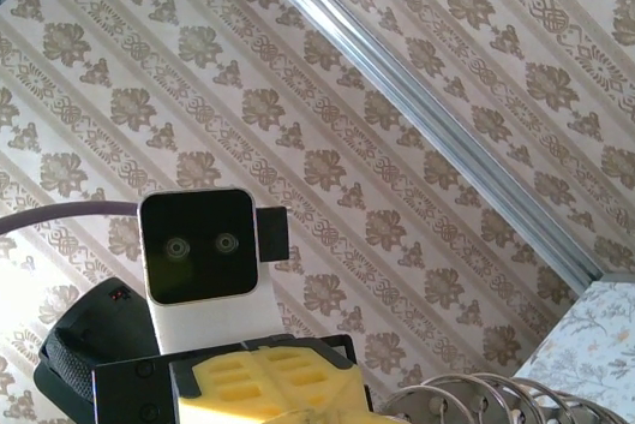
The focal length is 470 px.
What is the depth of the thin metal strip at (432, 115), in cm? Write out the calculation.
Real span ≈ 5.1 cm
Edges: (419, 129), (443, 106)
Apparent span = √((443 − 419)² + (129 − 106)²) = 33 px
Distance from the camera = focal length × real span / apparent span = 470 × 5.1 / 33 = 72.6 cm
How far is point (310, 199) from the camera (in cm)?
74.0
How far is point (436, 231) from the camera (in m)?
0.764
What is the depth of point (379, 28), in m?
0.696
